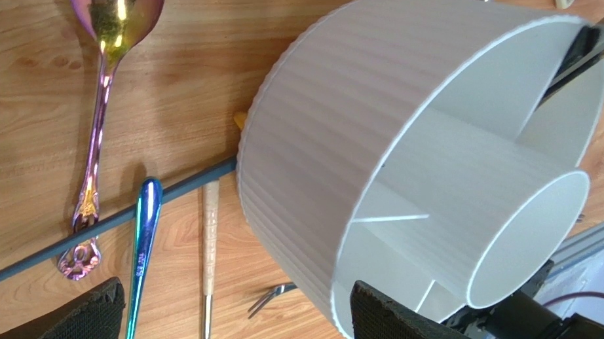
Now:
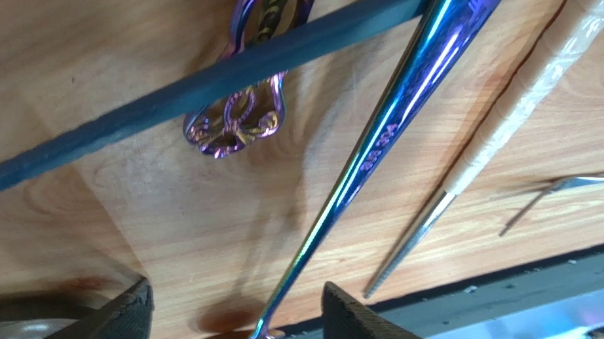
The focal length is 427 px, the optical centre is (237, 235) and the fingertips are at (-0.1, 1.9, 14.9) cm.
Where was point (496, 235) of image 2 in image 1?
[269, 330]
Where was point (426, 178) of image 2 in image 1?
[193, 289]
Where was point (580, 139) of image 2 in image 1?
[265, 263]
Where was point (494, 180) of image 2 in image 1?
[236, 288]
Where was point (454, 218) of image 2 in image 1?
[229, 316]
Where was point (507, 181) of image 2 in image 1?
[245, 289]
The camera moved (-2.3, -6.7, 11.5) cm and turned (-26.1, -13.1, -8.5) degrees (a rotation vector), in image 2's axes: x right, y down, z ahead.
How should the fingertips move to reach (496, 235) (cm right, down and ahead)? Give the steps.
In image 1: (269, 330)
Lens distortion: small
Corrected for the turn = (269, 330) rotated by (26.1, 13.1, 8.5) degrees = (372, 143)
Parallax in x = 372 - 496 = -124 px
Pixels from centre = 372 - 237 = 135 px
Depth = (focal length * move right - pixels from centre * move ahead) / parallax = (427 * (-2.3) - 135 * 11.5) / (-124) = (-982.1 - 1552.5) / (-124) = -2534.6 / (-124) = 20.4 cm
Right of the camera = (x - centre x) * depth / focal length = (496 - 237) * 20.4 / 427 = 12.4 cm
Down from the camera = (y - centre y) * depth / focal length = (235 - 235) * 20.4 / 427 = 0.0 cm
Offset = (right, down, depth) - fingertips = (12.4, 0.0, 20.4) - (-0.1, 1.9, 14.9) = (12.5, -1.9, 5.5) cm
Would closing now pinch that exact spot? no
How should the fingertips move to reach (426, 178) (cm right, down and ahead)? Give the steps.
In image 1: (193, 289)
Lens distortion: small
Corrected for the turn = (193, 289) rotated by (26.1, 13.1, 8.5) degrees = (300, 89)
Parallax in x = 300 - 426 = -126 px
Pixels from centre = 300 - 237 = 63 px
Depth = (focal length * move right - pixels from centre * move ahead) / parallax = (427 * (-2.3) - 63 * 11.5) / (-126) = (-982.1 - 724.5) / (-126) = -1706.6 / (-126) = 13.5 cm
Right of the camera = (x - centre x) * depth / focal length = (426 - 237) * 13.5 / 427 = 6.0 cm
Down from the camera = (y - centre y) * depth / focal length = (178 - 235) * 13.5 / 427 = -1.8 cm
Offset = (right, down, depth) - fingertips = (6.0, -1.8, 13.5) - (-0.1, 1.9, 14.9) = (6.1, -3.7, -1.4) cm
Would closing now pinch that exact spot? no
